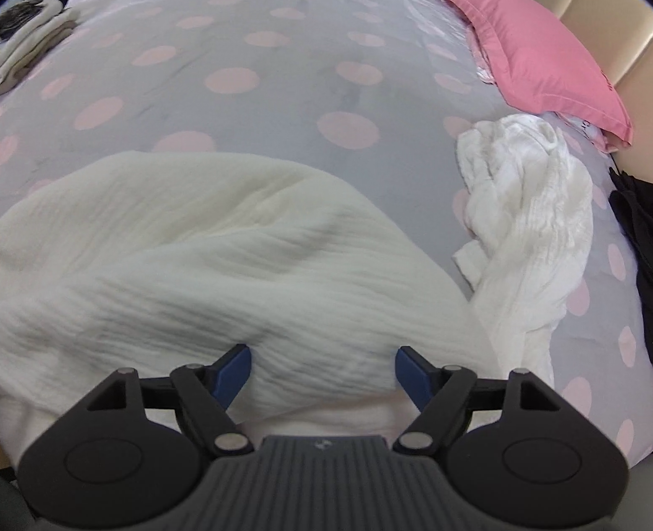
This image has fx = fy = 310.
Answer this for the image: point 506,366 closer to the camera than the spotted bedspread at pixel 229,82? yes
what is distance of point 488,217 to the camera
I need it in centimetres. 31.1 centimetres
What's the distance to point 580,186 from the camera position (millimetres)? 330 millimetres
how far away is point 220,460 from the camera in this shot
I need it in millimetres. 48 millimetres
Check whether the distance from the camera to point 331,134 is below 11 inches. no
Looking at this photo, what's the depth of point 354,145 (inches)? 13.3 inches
